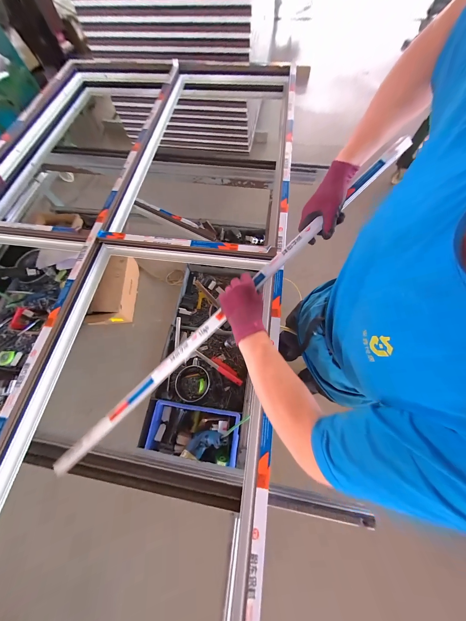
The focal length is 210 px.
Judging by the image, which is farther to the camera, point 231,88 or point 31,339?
point 231,88

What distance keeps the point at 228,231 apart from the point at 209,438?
104.3 cm

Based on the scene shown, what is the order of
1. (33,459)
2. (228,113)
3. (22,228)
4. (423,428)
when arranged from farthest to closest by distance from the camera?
(228,113), (22,228), (33,459), (423,428)

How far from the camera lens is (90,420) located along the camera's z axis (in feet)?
3.99

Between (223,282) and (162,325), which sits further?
(162,325)

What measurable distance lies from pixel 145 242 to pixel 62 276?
2.684ft

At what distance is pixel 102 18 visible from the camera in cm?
156.8

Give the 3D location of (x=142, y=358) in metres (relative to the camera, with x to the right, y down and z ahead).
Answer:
(-0.613, 0.327, 1.398)

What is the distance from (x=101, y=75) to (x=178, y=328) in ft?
5.28

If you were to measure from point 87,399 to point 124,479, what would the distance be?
2.908 feet

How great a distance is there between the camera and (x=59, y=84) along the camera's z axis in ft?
3.49

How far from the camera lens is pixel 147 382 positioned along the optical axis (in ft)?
1.70

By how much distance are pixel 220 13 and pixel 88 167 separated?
4.656 feet

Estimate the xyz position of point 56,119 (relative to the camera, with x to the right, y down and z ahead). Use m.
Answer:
(-0.966, -1.046, 1.126)

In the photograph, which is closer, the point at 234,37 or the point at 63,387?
the point at 63,387

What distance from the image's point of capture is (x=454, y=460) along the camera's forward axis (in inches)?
6.75

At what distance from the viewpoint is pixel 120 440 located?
112.1 cm

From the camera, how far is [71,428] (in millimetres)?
1156

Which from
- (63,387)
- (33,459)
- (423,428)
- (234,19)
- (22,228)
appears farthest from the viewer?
(234,19)

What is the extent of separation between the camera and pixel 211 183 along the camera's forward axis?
1082 millimetres

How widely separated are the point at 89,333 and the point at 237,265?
1.17m

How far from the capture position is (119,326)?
1523 mm

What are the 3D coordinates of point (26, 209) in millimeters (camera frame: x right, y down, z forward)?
(-1201, -584, 1197)
